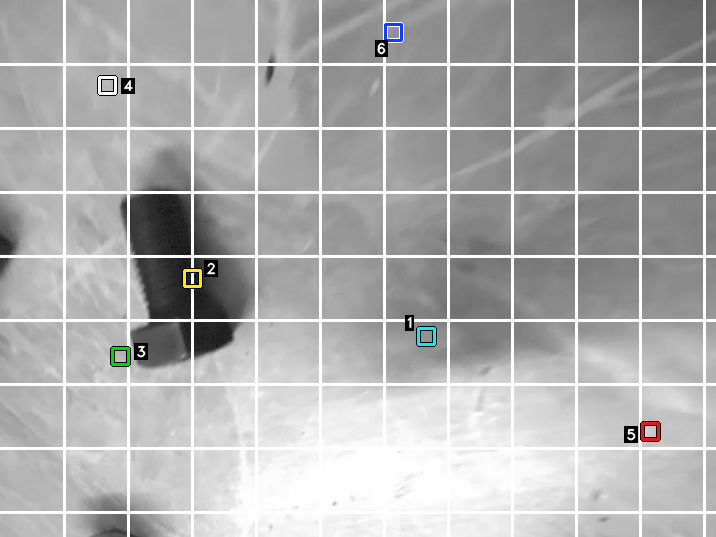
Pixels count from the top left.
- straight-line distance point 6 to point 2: 0.07 metres
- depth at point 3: 0.15 metres
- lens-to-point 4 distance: 0.14 metres
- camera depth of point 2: 0.13 metres
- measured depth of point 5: 0.13 metres
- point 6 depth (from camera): 0.12 metres
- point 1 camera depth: 0.13 metres
